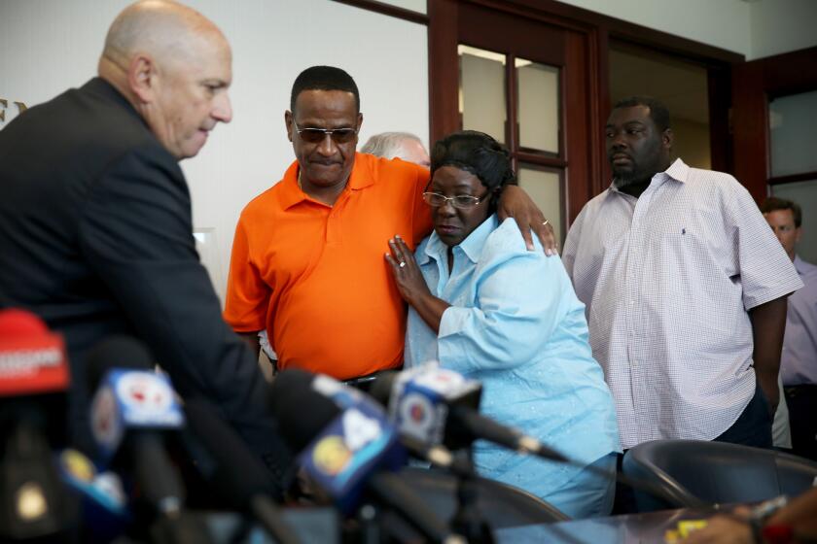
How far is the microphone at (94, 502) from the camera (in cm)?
82.2
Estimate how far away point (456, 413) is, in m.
0.965
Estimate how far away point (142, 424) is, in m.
0.792
